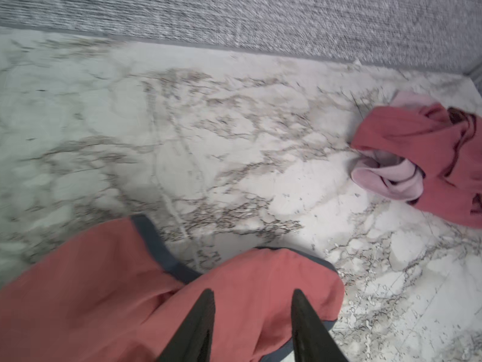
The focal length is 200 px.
> Of right or left, which half of the picture contains the part of the pale pink cloth located at [384, 174]?
Right
> Is a small rightward camera yaw a good way to centre the pale pink cloth located at [384, 174]?
Yes
> I want a half-size crop that excludes the rose-red garment located at [456, 147]. Which half do I discard, left or right?
Right
